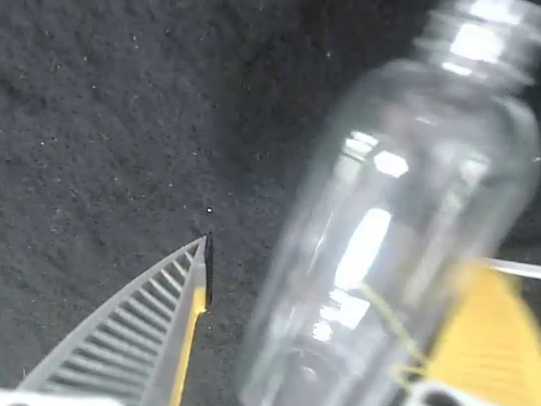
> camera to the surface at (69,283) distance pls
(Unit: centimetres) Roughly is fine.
18 cm.
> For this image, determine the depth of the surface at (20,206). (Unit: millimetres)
174 mm.
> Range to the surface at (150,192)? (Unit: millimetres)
149 mm.
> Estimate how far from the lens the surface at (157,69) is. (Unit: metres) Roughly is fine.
0.13 m.
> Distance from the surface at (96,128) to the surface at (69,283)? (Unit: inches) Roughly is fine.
3 in.
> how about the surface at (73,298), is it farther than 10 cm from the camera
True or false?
True.
